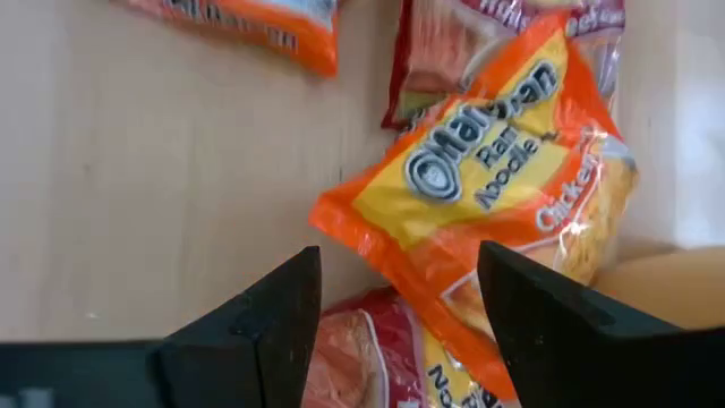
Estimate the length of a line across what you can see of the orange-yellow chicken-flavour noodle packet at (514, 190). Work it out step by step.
Actual size: about 10.0 cm
Opposite edges: (429, 110), (595, 267)
Size in the image = sqrt((595 - 429)^2 + (267 - 110)^2) = 228 px
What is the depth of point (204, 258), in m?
0.153
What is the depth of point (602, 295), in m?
0.070
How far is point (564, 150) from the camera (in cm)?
15.4
